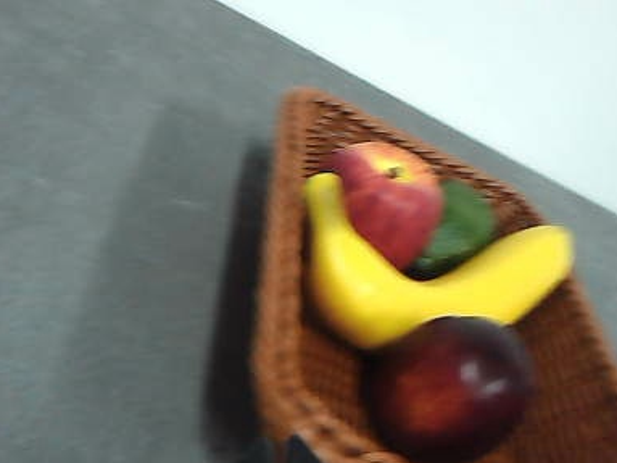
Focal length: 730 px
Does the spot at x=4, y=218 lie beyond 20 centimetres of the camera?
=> Yes
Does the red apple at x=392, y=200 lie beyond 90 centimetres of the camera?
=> No
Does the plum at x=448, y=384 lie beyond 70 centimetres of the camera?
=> No
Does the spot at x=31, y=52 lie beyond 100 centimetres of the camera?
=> No
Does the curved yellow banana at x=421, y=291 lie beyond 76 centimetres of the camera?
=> No
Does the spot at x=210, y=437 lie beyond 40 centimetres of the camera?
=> No
